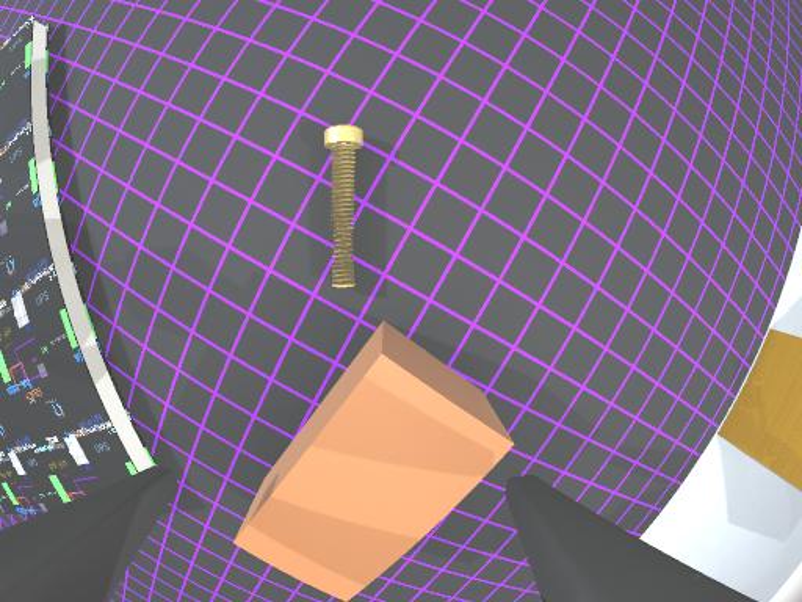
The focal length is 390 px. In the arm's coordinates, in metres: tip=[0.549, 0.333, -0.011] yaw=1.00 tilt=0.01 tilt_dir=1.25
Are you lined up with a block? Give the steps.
Block: pixel (373, 467)
Going straight down, the gripper lands at: (333, 479)
Error right in the image ≈ 0.011 m
Error up in the image ≈ 0.003 m
Image right, in the arm's axes = (cos(yaw), sin(yaw)) = (cos(1.00), sin(1.00)) = (0.540, 0.841)
Image up, in the arm's axes = (-sin(yaw), cos(yaw)) = (-0.841, 0.540)
Move = error right × image right + error up × image up = 0.011 × (0.540, 0.841) + 0.003 × (-0.841, 0.540) = (0.003, 0.011) m
Goal = tip + move = (0.549, 0.333) + (0.003, 0.011) = (0.552, 0.344) m
Length of the move = √(0.003² + 0.011²) = 0.011 m
Lined up (within 0.02 m)? 0.011 < 0.02, so yes
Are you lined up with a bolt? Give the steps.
Bolt: pixel (343, 198)
Going straight down, the gripper lands at: (333, 479)
Error right in the image ≈ 0.003 m
Error up in the image ≈ 0.077 m
Image right, in the arm's axes = (cos(yaw), sin(yaw)) = (cos(1.00), sin(1.00)) = (0.540, 0.841)
Image up, in the arm's axes = (-sin(yaw), cos(yaw)) = (-0.841, 0.540)
Move = error right × image right + error up × image up = 0.003 × (0.540, 0.841) + 0.077 × (-0.841, 0.540) = (-0.063, 0.044) m
Goal = tip + move = (0.549, 0.333) + (-0.063, 0.044) = (0.486, 0.377) m
Length of the move = √((-0.063)² + 0.044²) = 0.077 m
Lined up (within 0.02 m)? 0.077 ≥ 0.02, so no
